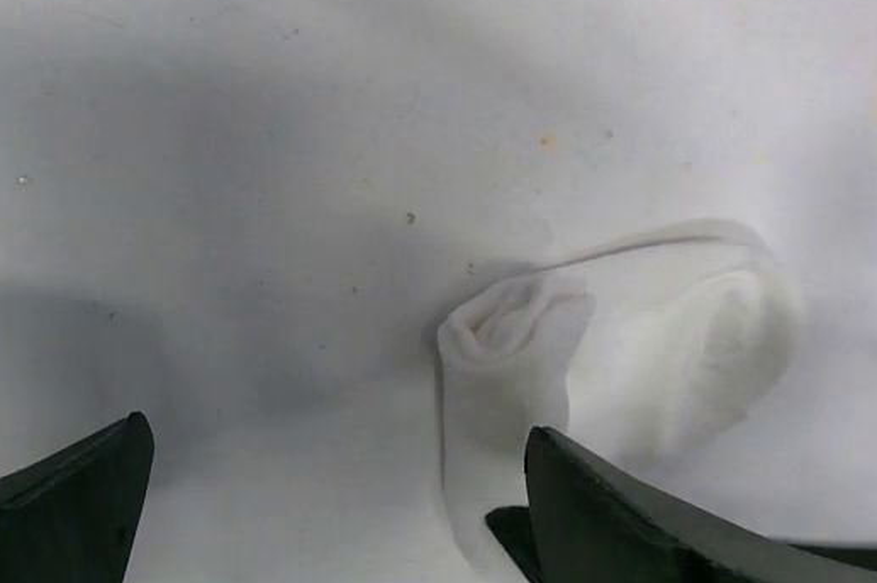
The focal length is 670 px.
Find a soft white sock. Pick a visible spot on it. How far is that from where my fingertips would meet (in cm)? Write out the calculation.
Where the fingertips would meet: pixel (337, 437), depth ≈ 14.9 cm
Soft white sock: pixel (640, 344), depth ≈ 23.2 cm
Forward = object depth - fingertip depth = 23.2 - 14.9 = 8.3 cm
Right of the fingertips ≈ 10.3 cm
Down from the fingertips ≈ -2.2 cm
Straight-line distance = sqrt(forward^2 + right^2 + down^2) = sqrt(8.3^2 + 10.3^2 + (-2.2)^2) = 13.4 cm
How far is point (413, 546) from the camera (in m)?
0.23
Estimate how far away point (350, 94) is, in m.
0.15
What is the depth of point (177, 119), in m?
0.14
